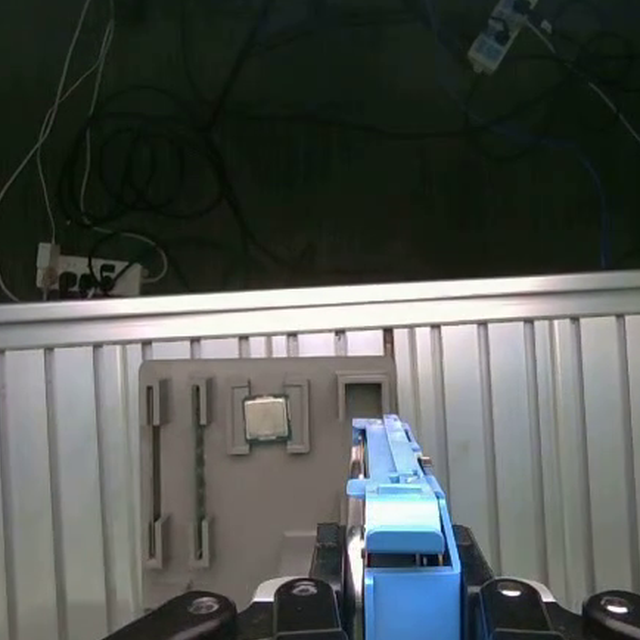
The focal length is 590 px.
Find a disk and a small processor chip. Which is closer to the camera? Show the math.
Disk: at (390, 468), depth ≈ 17.0 cm
Small processor chip: at (267, 421), depth ≈ 46.1 cm
Compare the depths: 17.0 < 46.1
Answer: disk
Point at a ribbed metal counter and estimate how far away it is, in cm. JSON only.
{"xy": [630, 446], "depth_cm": 49.5}
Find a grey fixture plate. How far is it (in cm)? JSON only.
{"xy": [210, 468], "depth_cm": 46.9}
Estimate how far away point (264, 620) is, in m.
0.10
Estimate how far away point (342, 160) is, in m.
1.31
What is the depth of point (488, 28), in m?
1.32
